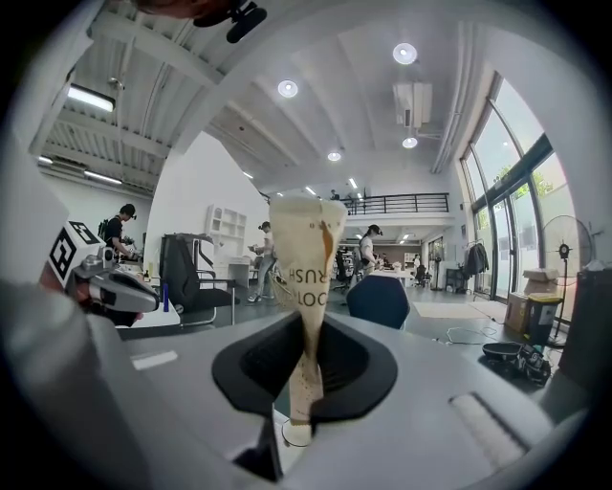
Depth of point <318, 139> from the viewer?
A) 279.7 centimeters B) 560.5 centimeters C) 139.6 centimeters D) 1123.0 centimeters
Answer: B
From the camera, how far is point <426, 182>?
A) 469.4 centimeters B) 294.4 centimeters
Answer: A
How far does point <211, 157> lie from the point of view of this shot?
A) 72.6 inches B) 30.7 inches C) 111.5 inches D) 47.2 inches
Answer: C
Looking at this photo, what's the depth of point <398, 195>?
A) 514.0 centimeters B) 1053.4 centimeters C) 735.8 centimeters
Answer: A
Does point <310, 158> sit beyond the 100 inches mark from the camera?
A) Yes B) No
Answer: A
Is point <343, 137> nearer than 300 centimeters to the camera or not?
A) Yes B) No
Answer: B
